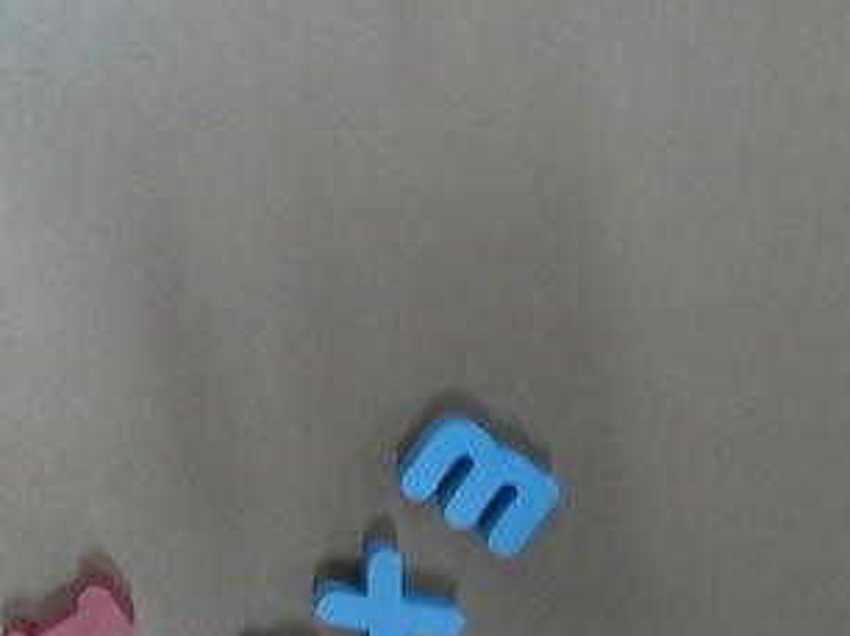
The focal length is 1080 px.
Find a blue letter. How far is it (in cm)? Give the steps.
Position in the image: (484, 487)
Edges: (450, 523), (502, 448)
Size in the image = sqrt((502 - 450)**2 + (523 - 448)**2) = 91 px
True size ~ 2.3 cm
Distance from the camera = focal length * true size / size in the image = 1080 * 2.3 / 91 = 27.3 cm
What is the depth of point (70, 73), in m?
0.25
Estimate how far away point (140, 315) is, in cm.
26.0
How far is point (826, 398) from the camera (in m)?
0.28
